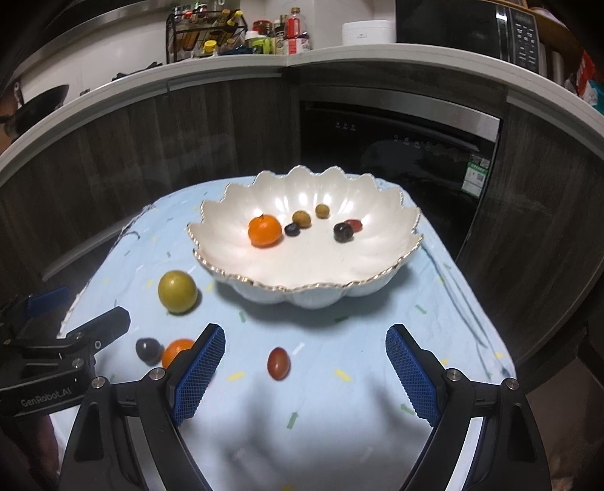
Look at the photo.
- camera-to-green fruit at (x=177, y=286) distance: 223 millimeters.
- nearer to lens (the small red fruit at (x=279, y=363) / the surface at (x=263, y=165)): The small red fruit at (x=279, y=363).
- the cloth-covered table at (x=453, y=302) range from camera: 234 millimeters.
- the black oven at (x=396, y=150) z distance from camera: 480 millimeters.
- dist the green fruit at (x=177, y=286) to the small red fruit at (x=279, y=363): 136 millimeters.
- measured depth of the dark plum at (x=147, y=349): 178 millimeters.
